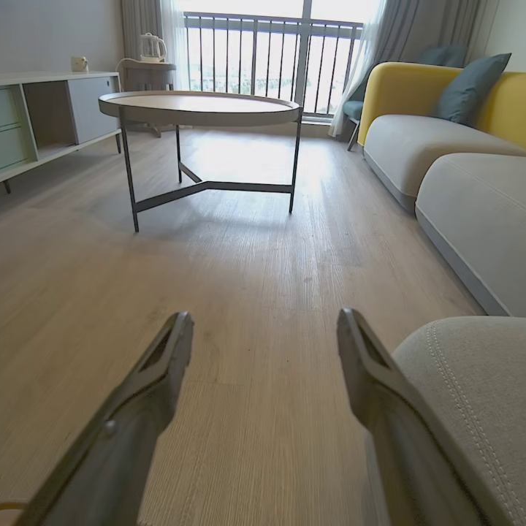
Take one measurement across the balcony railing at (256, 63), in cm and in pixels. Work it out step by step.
Actual size ≈ 148.8 cm
Edge pixels: (188, 58), (349, 70)
Size in the image = √((349 − 188)² + (70 − 58)²) = 161 px
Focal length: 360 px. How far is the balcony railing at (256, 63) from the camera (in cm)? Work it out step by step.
Depth = focal length × actual size / size in the image = 360 × 148.8 / 161 = 332.7 cm
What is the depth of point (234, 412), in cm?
72.5
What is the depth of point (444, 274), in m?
1.236
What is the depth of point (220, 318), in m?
0.983
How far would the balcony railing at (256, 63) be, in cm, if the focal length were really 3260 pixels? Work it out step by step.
Depth = focal length × actual size / size in the image = 3260 × 148.8 / 161 = 3013.0 cm
